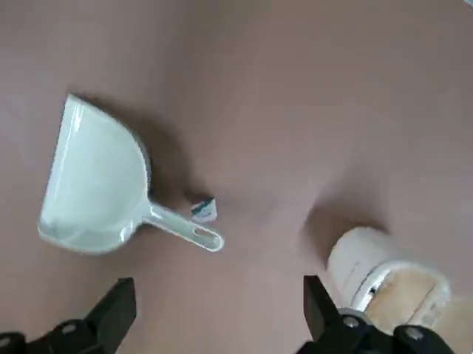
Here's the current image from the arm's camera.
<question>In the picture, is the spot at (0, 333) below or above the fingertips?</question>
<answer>The spot at (0, 333) appears below the fingertips in the picture.</answer>
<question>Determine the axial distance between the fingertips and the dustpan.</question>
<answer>Looking down the gripper's axis, the fingertips are behind the dustpan by 31.5 centimetres.</answer>
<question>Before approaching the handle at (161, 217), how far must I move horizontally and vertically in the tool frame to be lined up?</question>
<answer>In the tool frame, pointing the fingers straight at the handle at (161, 217) calls for a shift of 10.9 centimetres to the left and 3.9 centimetres down.</answer>
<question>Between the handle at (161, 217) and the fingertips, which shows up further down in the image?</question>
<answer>In the image, the fingertips appear further down.</answer>
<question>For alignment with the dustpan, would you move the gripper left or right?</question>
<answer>With respect to the fingers, the dustpan is located on the left.</answer>
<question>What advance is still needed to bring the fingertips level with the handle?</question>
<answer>Along where the gripper points, the separation between its tips and the handle is 27.9 centimetres.</answer>
